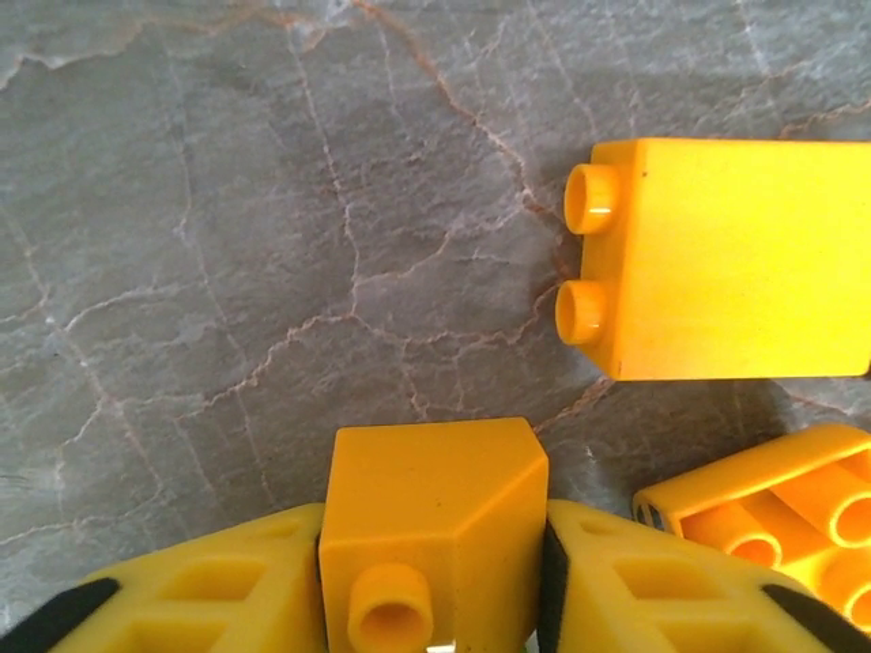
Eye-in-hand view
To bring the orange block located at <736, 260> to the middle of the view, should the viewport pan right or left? Right
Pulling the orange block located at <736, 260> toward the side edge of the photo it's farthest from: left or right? Left
